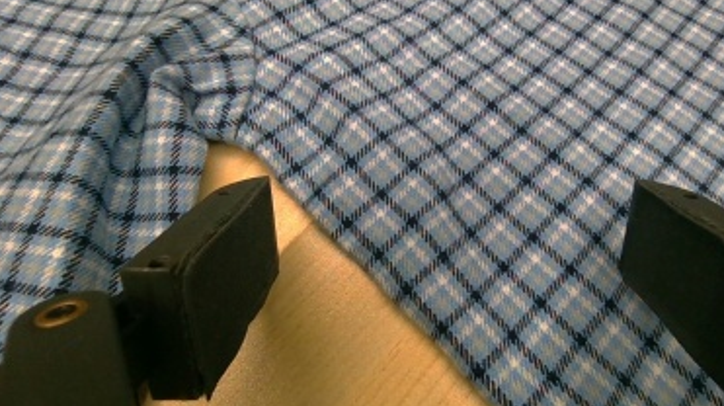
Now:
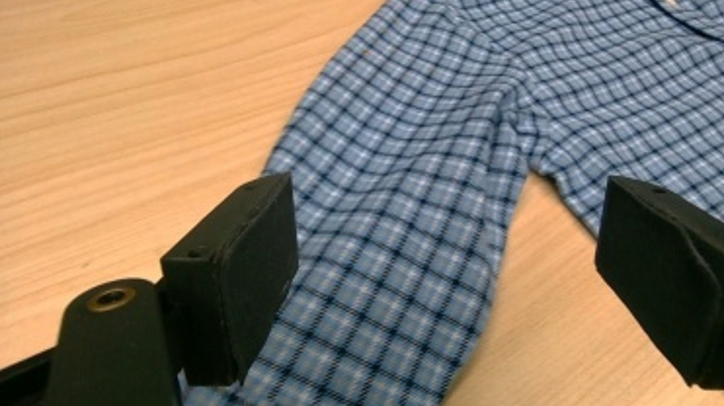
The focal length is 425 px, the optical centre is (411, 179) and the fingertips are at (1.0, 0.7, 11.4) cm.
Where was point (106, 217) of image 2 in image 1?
out of view
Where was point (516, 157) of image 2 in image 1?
[171, 142]
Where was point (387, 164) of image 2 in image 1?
out of view
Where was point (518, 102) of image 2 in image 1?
[207, 42]
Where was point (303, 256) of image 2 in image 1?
out of view
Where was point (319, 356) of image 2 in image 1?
out of view
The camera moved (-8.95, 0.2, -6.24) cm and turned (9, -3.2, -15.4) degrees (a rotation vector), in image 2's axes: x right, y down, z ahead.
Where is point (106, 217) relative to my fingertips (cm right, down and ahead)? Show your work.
In image 1: out of view, so can't triangulate
Depth by eye ≈ 15.0 cm
Right of the camera = (x - centre x) · depth / focal length = (106 - 411) · 15.0 / 425 = -10.8 cm
Down from the camera = (y - centre y) · depth / focal length = (217 - 179) · 15.0 / 425 = 1.3 cm
Offset = (right, down, depth) - fingertips = (-10.8, 1.3, 15.0) - (1.0, 0.7, 11.4) = (-11.8, 0.6, 3.6) cm
Between the fingers? no
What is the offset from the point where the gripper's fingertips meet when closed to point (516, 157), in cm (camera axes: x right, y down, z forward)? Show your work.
In image 1: (171, 142)
Lens distortion: small
With the camera's turn undone = (171, 142) rotated by (-9, 3.2, 15.4) degrees = (213, 151)
Parallax in x = 213 - 516 = -303 px
Pixels from centre = 213 - 411 = -198 px
Depth = (focal length · move right - pixels from centre · move ahead) / parallax = (425 · (-8.95) - (-198) · (-6.24)) / (-303) = (-3803.75 - 1235.52) / (-303) = -5039.27 / (-303) = 16.6 cm
Right of the camera = (x - centre x) · depth / focal length = (516 - 411) · 16.6 / 425 = 4.1 cm
Down from the camera = (y - centre y) · depth / focal length = (157 - 179) · 16.6 / 425 = -0.9 cm
Offset = (right, down, depth) - fingertips = (4.1, -0.9, 16.6) - (1.0, 0.7, 11.4) = (3.1, -1.6, 5.2) cm
Between the fingers? no
